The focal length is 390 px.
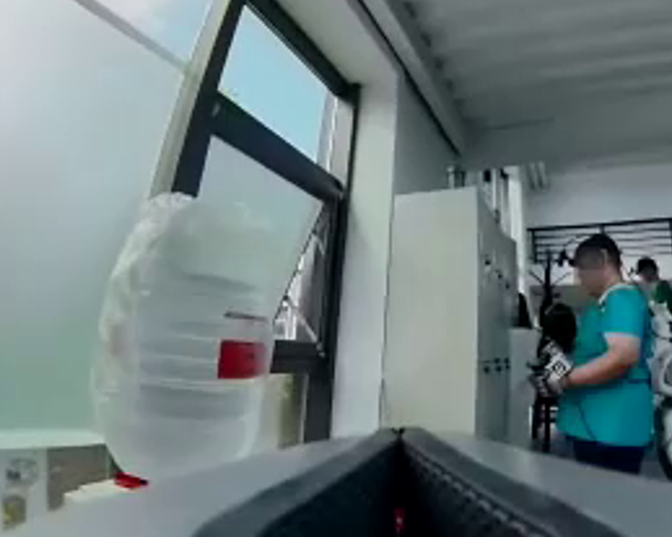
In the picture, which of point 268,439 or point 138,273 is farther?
point 268,439

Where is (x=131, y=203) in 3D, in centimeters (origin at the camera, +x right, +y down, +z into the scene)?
(-62.1, -18.7, 112.9)

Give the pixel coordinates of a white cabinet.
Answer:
(444,307)

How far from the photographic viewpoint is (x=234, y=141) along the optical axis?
1429 millimetres

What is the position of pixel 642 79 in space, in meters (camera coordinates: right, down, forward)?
(1.983, -1.236, 1.931)

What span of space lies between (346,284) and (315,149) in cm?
72.3

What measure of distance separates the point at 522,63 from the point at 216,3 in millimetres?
1821

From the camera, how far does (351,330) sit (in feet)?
5.870

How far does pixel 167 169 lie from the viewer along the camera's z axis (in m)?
1.170

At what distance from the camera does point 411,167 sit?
209.0cm

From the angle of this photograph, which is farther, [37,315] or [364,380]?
[364,380]

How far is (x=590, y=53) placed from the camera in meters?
1.851

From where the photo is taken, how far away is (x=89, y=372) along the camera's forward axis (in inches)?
40.12

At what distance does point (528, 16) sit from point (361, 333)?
74.46 inches

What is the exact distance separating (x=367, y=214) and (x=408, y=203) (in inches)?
8.59

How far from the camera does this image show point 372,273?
179.5cm

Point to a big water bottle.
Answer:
(198, 335)

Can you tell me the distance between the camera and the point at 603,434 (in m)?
1.229

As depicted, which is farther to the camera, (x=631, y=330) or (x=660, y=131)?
(x=660, y=131)
